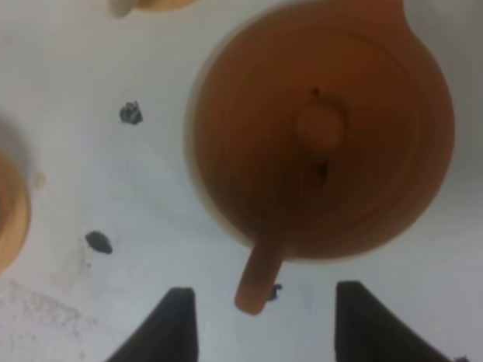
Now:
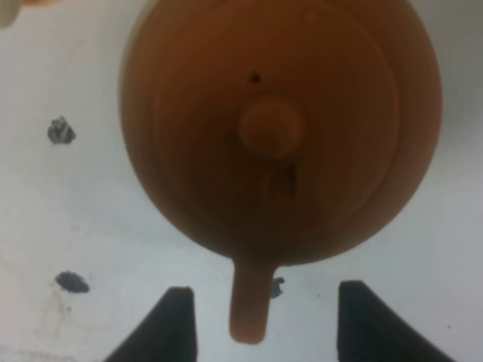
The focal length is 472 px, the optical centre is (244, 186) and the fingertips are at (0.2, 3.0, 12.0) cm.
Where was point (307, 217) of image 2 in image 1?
[327, 205]
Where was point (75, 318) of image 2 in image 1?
[92, 275]
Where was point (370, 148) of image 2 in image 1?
[390, 165]
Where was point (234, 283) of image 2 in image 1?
[250, 255]
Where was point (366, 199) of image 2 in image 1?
[378, 204]
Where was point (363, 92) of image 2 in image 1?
[394, 120]
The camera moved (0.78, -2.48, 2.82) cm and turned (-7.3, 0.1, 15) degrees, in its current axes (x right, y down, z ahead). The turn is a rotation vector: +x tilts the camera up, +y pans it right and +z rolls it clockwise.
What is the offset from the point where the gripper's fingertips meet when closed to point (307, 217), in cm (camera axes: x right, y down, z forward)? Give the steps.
Same point in image 1: (327, 205)
Lens distortion: small
Corrected for the turn = (327, 205) rotated by (7.3, -0.1, -15) degrees = (321, 123)
Shift in y = 123 - 217 = -94 px
Pixels from centre = 123 - 186 = -63 px
Depth = (focal length · move down - pixels from centre · move ahead) / shift = (472 · (-2.48) - (-63) · 2.82) / (-94) = (-1170.56 - (-177.66)) / (-94) = -992.9 / (-94) = 10.6 cm
Right of the camera = (x - centre x) · depth / focal length = (307 - 244) · 10.6 / 472 = 1.4 cm
Down from the camera = (y - centre y) · depth / focal length = (217 - 186) · 10.6 / 472 = 0.7 cm
Offset = (right, down, depth) - fingertips = (1.4, 0.7, 10.6) - (0.2, 3.0, 12.0) = (1.2, -2.3, -1.4) cm
Is that point where the fingertips would close? no
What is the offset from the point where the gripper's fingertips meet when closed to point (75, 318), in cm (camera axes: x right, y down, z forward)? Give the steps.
Same point in image 1: (92, 275)
Lens distortion: small
Corrected for the turn = (92, 275) rotated by (7.3, -0.1, -15) degrees = (114, 250)
Shift in y = 250 - 318 = -68 px
Pixels from centre = 250 - 186 = 64 px
Depth = (focal length · move down - pixels from centre · move ahead) / shift = (472 · (-2.48) - 64 · 2.82) / (-68) = (-1170.56 - 180.48) / (-68) = -1351.04 / (-68) = 19.9 cm
Right of the camera = (x - centre x) · depth / focal length = (75 - 244) · 19.9 / 472 = -7.1 cm
Down from the camera = (y - centre y) · depth / focal length = (318 - 186) · 19.9 / 472 = 5.6 cm
Offset = (right, down, depth) - fingertips = (-7.1, 5.6, 19.9) - (0.2, 3.0, 12.0) = (-7.3, 2.6, 7.9) cm
Is that point where the fingertips would close? no
